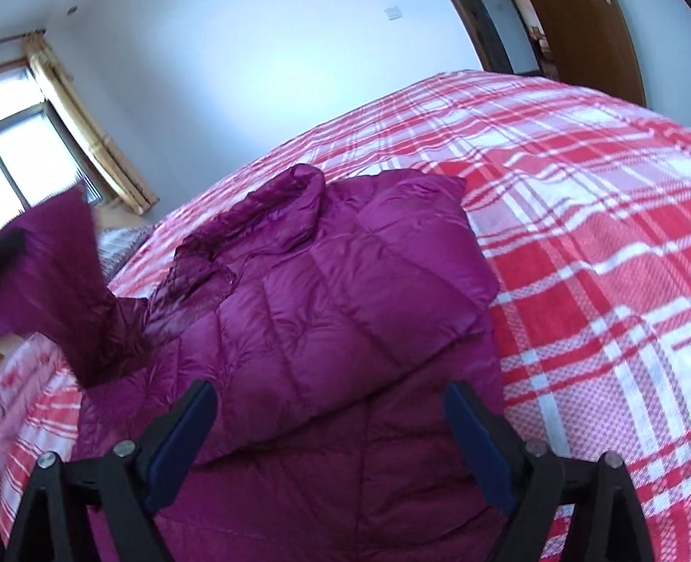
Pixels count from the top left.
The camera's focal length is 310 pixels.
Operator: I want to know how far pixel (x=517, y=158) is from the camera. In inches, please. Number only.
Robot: 9.9
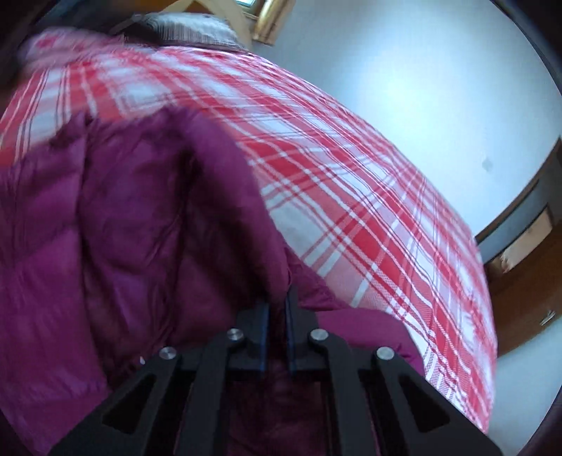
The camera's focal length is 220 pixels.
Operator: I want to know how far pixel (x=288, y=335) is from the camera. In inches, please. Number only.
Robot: 2.9
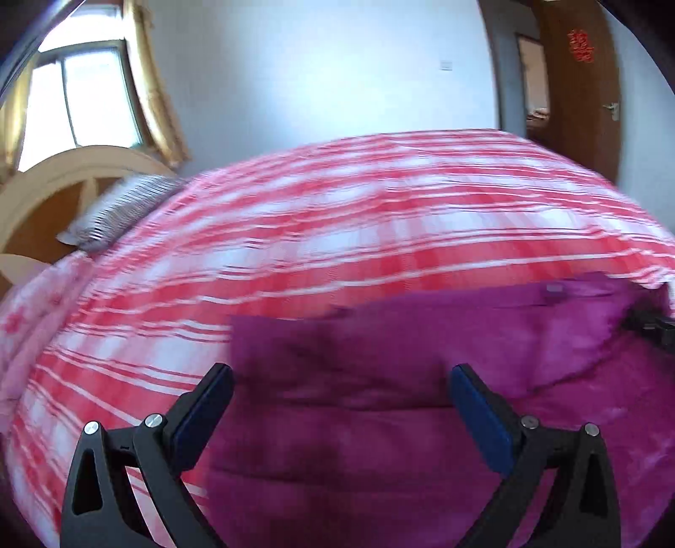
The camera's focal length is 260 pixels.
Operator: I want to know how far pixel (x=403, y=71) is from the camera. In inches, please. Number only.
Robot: 55.4
